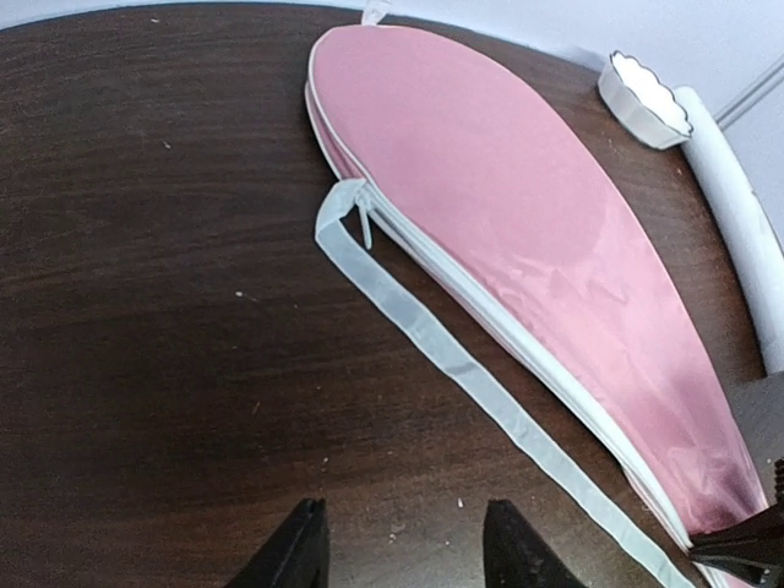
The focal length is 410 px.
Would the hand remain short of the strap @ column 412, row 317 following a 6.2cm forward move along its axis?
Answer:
yes
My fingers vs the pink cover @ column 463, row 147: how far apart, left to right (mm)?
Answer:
Should be 38mm right.
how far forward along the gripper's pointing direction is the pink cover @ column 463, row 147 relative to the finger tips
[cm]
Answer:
About 22cm.
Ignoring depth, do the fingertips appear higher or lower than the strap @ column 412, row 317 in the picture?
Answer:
In the picture, the fingertips appear lower than the strap @ column 412, row 317.
